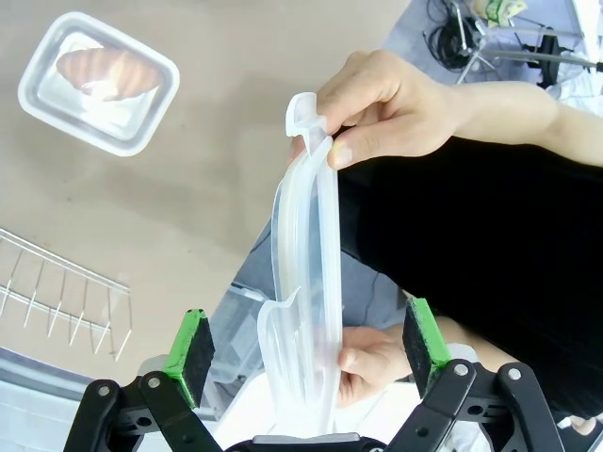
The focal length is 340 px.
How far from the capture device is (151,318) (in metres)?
0.53

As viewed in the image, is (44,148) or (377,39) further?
(377,39)

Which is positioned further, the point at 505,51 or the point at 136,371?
the point at 505,51

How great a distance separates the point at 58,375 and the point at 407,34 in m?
2.52

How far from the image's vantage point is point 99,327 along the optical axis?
483 mm

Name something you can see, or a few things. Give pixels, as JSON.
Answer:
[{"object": "clear white-rimmed plastic lid", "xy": [306, 282]}]

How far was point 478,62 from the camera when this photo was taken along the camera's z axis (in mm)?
1919

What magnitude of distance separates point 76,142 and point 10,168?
0.352ft

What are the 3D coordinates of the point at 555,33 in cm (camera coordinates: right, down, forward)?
(165.8, -131.0, 150.6)

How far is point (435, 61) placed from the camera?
1746 millimetres

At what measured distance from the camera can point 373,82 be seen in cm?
19.5

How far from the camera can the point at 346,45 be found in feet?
1.74

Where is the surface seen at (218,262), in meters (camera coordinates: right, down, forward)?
(-0.140, 0.048, 0.561)

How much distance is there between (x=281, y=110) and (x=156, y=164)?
21.0 cm

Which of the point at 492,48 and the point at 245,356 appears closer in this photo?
the point at 245,356

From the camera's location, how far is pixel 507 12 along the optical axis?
1.47m

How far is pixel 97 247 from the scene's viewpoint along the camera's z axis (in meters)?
0.45

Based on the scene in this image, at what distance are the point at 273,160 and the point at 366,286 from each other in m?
1.72
